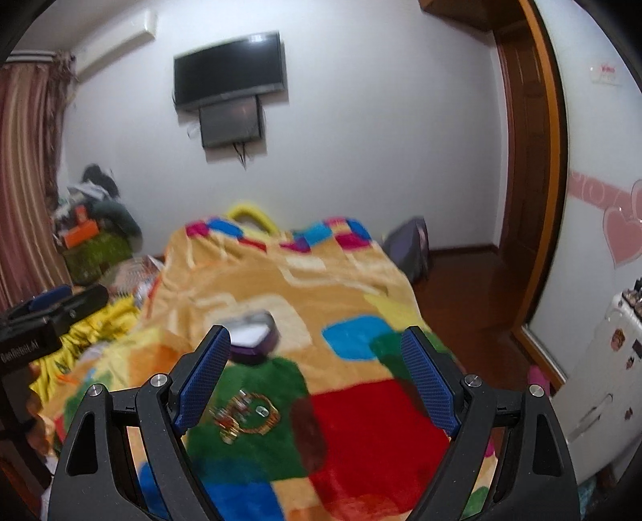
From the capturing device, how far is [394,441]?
7.53 inches

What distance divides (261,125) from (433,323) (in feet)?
5.079

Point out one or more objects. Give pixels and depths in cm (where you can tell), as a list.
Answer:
- tin (252, 337)
- wooden floor (473, 305): 128.6 cm
- jewelry (246, 415): 23.7 cm

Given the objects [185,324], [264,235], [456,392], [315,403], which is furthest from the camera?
[264,235]

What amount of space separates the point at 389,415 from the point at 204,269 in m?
0.652

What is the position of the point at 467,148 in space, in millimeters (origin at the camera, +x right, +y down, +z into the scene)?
(1177, -890, 1467)

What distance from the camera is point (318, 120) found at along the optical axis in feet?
4.538

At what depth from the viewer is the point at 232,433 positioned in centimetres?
21.2

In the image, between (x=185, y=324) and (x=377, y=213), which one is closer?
(x=185, y=324)

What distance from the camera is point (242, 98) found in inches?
48.13

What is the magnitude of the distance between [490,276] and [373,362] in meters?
1.772

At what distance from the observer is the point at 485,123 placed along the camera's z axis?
1.362 meters

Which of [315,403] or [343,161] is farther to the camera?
[343,161]

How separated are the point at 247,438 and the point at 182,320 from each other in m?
0.280

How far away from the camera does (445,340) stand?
1.082 meters

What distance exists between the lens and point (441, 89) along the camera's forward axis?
1.266m

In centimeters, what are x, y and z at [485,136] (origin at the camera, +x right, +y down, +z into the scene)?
(136.8, -102.8, 141.0)

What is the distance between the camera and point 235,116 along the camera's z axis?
1.269m
